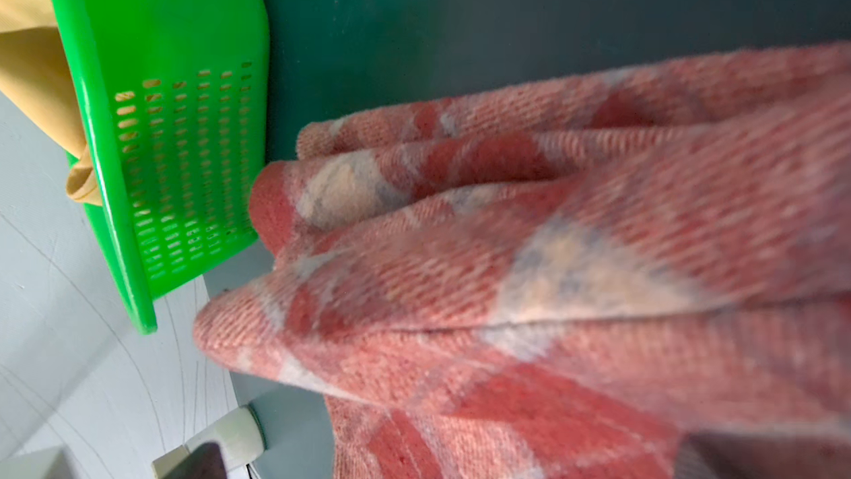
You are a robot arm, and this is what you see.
### To spot the cloth at pixel column 5, row 38 near the beginning of an edge-to-edge sweep of the photo, should the sweep begin at the right or left edge? Format: JSON
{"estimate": "left"}

### To move the green basket at pixel column 157, row 4 closer to the middle of the picture, which way would it have to go, right or left? Format: JSON
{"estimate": "right"}

